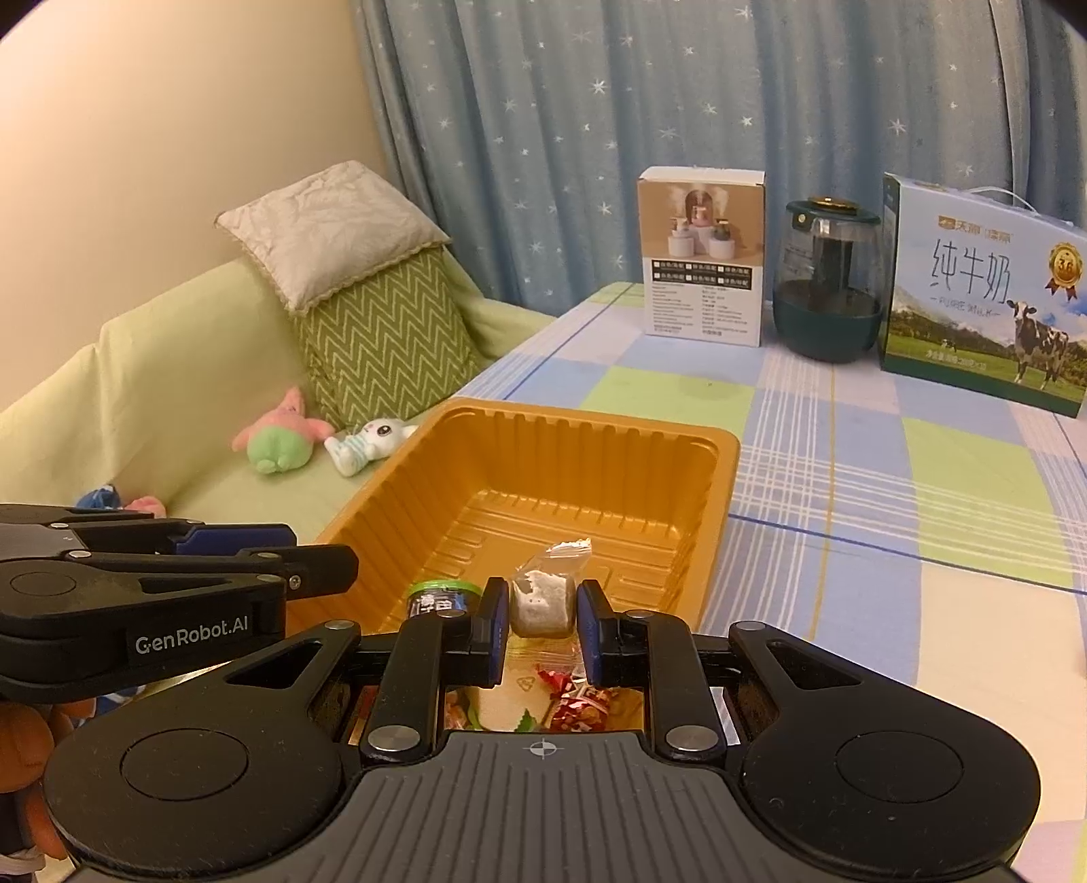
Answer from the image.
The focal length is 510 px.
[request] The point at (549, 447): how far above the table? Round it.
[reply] 4 cm.
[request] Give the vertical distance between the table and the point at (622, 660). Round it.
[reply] 16 cm.
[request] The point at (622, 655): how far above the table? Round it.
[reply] 16 cm.
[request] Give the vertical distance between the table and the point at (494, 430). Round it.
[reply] 5 cm.
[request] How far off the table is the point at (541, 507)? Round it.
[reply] 0 cm.
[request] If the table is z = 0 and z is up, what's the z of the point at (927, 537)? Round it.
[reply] 0 cm.
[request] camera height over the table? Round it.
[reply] 25 cm.
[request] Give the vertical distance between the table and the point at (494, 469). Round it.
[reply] 2 cm.
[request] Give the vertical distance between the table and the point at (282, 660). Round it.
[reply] 19 cm.
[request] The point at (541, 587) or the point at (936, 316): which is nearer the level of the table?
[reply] The point at (936, 316).
